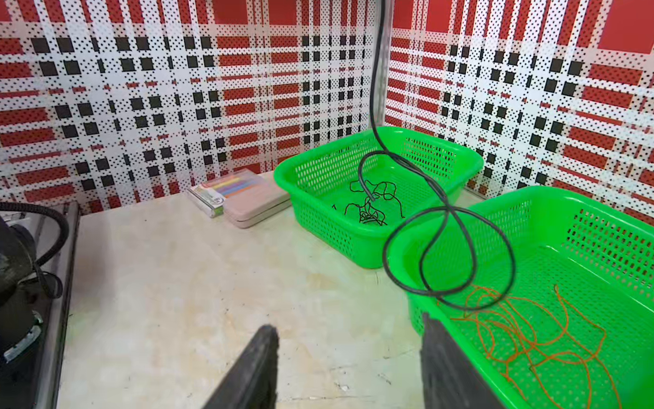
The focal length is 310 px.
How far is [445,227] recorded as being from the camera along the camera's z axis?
1.374ft

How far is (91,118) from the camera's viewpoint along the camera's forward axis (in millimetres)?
584

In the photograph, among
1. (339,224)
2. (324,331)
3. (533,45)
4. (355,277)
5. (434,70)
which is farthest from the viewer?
(434,70)

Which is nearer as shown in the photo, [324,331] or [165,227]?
[324,331]

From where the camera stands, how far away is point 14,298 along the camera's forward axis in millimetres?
353

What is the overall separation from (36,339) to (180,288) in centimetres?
14.5

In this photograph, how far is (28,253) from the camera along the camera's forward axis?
13.35 inches

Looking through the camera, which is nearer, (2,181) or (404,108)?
(2,181)

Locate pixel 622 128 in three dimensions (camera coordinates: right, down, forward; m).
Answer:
(0.481, -0.114, 0.463)

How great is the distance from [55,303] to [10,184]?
290 millimetres

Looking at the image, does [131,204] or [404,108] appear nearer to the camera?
[131,204]

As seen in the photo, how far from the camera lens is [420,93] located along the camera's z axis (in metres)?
0.79

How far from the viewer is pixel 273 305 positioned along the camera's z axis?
1.414 ft

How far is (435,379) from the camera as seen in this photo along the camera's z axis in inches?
3.41

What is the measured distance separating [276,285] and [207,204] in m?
0.23

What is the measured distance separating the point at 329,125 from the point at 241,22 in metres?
0.33

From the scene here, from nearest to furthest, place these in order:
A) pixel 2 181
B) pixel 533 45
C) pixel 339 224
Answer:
pixel 339 224 → pixel 533 45 → pixel 2 181

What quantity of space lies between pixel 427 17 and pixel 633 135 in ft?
1.54

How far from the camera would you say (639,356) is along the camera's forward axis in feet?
1.18

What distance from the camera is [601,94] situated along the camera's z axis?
47.0cm

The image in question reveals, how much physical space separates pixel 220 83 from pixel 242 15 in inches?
5.47

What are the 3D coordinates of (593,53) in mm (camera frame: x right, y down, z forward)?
(438, -230, 459)

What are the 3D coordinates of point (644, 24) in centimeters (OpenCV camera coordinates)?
(46.2, -24.4, 39.9)
